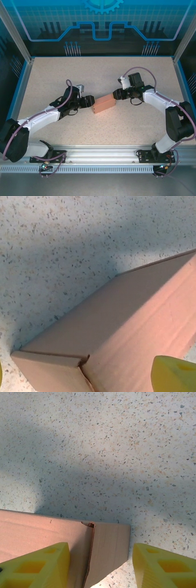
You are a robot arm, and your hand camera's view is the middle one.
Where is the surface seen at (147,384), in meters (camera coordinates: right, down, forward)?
(0.027, 0.051, 0.132)

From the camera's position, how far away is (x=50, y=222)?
0.22 metres

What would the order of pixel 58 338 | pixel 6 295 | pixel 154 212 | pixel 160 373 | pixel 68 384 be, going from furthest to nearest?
pixel 154 212, pixel 6 295, pixel 58 338, pixel 68 384, pixel 160 373

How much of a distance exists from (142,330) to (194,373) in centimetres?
6.2

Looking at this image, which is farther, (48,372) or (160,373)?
(48,372)

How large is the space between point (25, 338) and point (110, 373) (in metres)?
0.10

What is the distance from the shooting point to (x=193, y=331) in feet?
0.55

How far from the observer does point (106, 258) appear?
267mm

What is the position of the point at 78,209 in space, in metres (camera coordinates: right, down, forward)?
(-0.022, -0.097, 0.251)

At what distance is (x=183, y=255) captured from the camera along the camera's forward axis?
20.3 cm

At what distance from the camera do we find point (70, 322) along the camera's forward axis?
0.600 ft

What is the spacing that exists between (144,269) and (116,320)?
0.11 meters

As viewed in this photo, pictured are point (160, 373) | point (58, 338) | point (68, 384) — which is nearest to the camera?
point (160, 373)

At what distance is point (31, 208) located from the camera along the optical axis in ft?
0.70

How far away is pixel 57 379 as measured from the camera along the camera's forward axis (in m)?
0.14

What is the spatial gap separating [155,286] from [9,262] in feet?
0.41

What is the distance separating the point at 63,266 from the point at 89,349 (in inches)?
4.91

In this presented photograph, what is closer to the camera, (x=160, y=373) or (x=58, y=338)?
(x=160, y=373)

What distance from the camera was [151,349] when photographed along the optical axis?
141mm

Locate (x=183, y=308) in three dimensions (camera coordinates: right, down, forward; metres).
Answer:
(0.060, 0.010, 0.166)

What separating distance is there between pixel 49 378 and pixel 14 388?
5.6 cm

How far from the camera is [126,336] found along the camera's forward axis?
13.0cm
